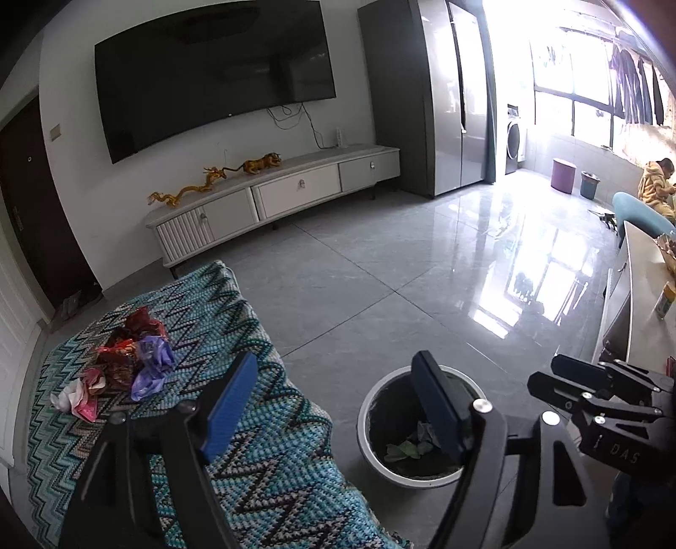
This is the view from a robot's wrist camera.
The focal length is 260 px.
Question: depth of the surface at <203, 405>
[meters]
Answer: About 0.073 meters from the camera.

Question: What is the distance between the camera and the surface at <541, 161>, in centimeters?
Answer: That's 244.4 centimeters.

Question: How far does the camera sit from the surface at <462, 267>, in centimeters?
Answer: It's roughly 115.5 centimeters from the lens.

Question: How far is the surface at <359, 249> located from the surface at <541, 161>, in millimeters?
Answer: Estimated: 3319 millimeters.

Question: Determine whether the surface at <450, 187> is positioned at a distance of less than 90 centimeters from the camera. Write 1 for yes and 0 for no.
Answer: 0

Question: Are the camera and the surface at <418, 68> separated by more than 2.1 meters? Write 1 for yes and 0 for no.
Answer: 0

